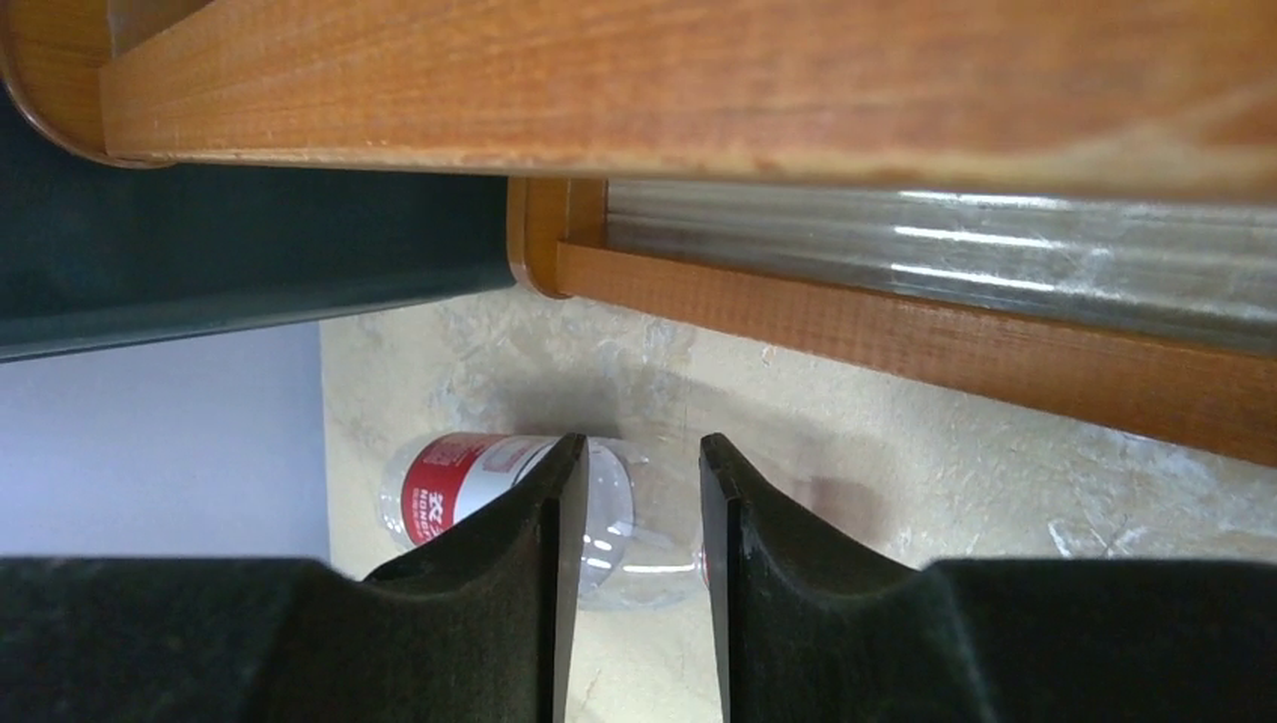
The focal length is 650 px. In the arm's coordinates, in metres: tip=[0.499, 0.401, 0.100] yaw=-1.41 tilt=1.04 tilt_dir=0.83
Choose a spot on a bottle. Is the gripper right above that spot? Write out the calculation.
Bottle: at (449, 473)
Where the gripper would land: (832, 393)
Gap right in the picture ≈ -0.148 m
Gap up in the picture ≈ -0.048 m
Picture right, in the arm's axes = (cos(yaw), sin(yaw)) = (cos(-1.41), sin(-1.41)) = (0.160, -0.987)
Picture up, in the arm's axes = (-sin(yaw), cos(yaw)) = (0.987, 0.160)
Move = gap right × picture right + gap up × picture up = -0.148 × (0.160, -0.987) + (-0.048) × (0.987, 0.160) = (-0.071, 0.138) m
New position = tip + move = (0.499, 0.401) + (-0.071, 0.138) = (0.428, 0.539) m
Length of the move = √((-0.071)² + 0.138²) = 0.155 m
Lined up (within 0.02 m)? 0.155 ≥ 0.02, so no
